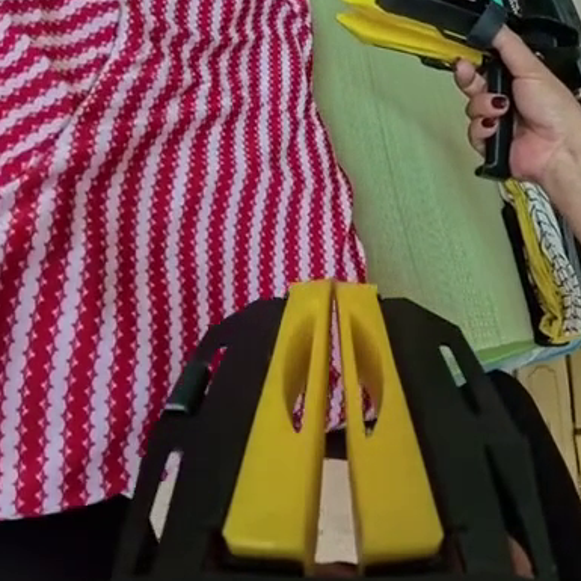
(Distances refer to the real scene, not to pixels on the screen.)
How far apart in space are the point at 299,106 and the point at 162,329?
22.8 centimetres

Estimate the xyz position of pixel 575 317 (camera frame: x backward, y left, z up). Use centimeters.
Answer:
(-78.2, -60.8, -5.5)

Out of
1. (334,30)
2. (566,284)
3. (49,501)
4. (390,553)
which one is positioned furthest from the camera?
(566,284)

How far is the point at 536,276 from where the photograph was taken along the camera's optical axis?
82.3 cm

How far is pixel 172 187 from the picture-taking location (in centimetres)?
26.7

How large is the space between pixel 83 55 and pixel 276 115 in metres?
0.16

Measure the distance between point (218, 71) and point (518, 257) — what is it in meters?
0.81

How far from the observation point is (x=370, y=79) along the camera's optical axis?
0.55 metres

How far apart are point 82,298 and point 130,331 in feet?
0.10

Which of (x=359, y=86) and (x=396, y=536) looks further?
(x=359, y=86)

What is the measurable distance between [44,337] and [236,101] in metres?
0.22

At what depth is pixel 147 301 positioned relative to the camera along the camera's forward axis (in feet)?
0.76

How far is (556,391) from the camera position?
5.889 feet

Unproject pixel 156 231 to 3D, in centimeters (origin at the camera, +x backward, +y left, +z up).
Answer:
(-25.1, 8.1, 3.6)

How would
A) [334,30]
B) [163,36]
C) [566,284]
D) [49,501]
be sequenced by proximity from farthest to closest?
[566,284], [334,30], [163,36], [49,501]

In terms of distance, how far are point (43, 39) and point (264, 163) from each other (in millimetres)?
179

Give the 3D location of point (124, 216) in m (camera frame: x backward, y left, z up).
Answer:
(-0.238, 0.097, 0.043)

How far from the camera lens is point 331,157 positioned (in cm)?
35.7

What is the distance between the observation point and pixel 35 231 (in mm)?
197

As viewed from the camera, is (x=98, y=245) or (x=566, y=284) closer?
(x=98, y=245)

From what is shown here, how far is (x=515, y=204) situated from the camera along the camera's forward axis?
0.87 meters

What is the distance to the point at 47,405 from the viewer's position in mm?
184

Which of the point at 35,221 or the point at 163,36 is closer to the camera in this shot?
the point at 35,221
